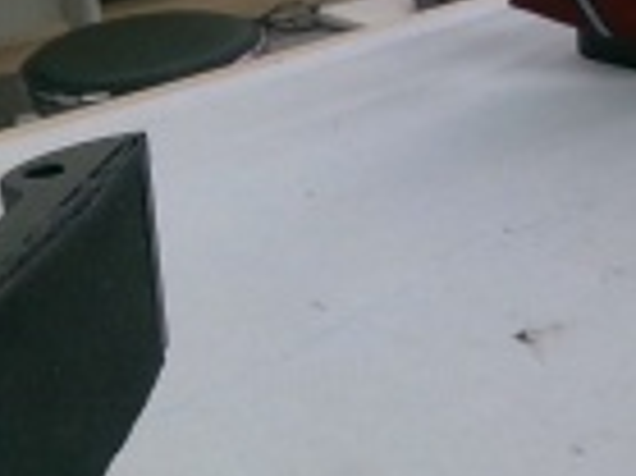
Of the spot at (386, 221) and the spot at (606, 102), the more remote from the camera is the spot at (606, 102).
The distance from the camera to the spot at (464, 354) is 24.4 cm.
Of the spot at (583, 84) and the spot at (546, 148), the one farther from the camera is the spot at (583, 84).
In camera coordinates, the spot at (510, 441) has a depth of 21.4 cm.
